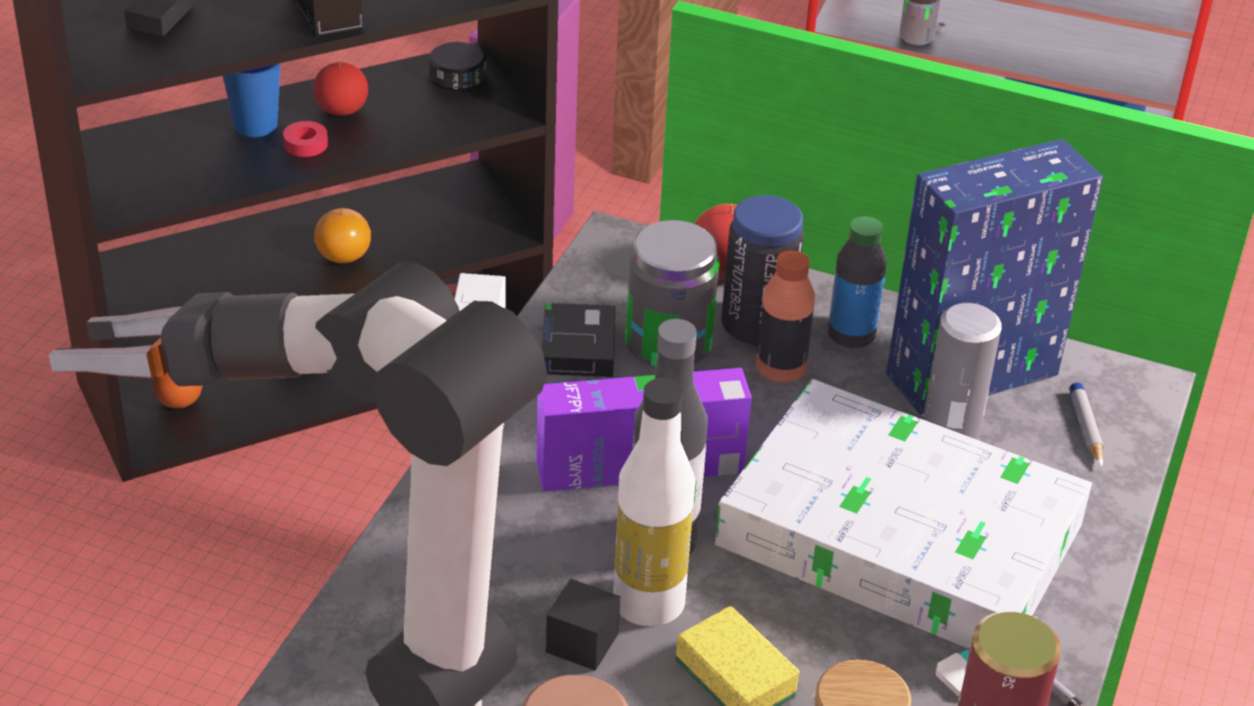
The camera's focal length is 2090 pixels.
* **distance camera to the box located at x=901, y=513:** 5.8 feet.
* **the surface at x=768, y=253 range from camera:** 6.3 feet.
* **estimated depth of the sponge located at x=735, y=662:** 5.4 feet.
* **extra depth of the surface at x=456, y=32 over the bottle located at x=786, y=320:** 7.0 feet.
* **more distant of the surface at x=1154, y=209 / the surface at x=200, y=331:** The surface at x=1154, y=209.
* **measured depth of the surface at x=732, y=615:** 5.6 feet.
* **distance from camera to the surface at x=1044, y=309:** 6.3 feet.
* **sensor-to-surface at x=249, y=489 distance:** 10.1 feet.
